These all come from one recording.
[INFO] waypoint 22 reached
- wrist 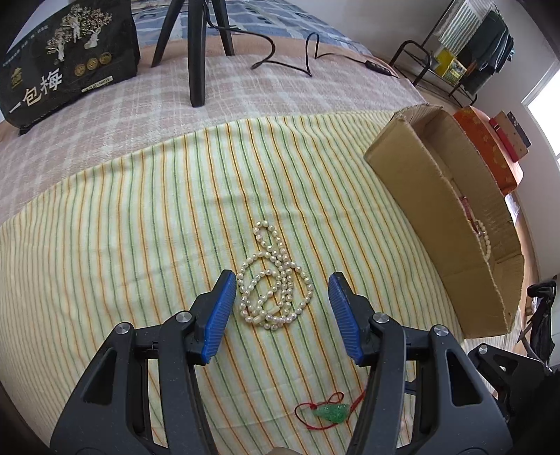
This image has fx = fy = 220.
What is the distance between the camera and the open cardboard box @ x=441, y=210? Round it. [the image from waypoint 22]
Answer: 14 cm
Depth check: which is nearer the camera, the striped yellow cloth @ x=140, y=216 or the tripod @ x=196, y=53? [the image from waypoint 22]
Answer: the striped yellow cloth
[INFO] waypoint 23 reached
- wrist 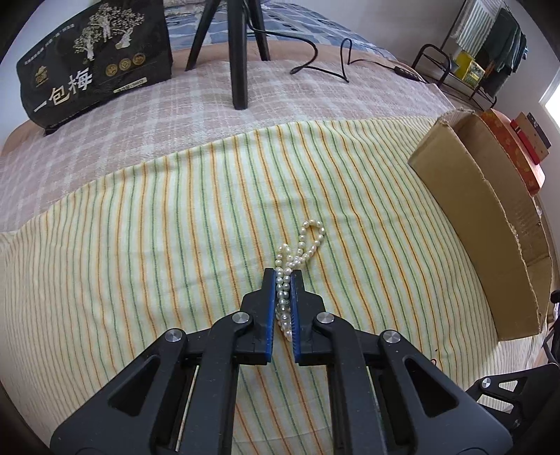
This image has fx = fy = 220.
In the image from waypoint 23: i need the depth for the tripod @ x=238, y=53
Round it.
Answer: 16 cm
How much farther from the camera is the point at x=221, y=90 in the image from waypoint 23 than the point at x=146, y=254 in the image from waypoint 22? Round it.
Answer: 8 cm
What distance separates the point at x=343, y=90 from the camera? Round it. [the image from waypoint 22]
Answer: 26 cm
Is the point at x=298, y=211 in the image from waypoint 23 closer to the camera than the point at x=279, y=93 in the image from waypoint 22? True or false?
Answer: true
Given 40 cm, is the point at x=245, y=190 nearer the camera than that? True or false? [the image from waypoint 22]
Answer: true
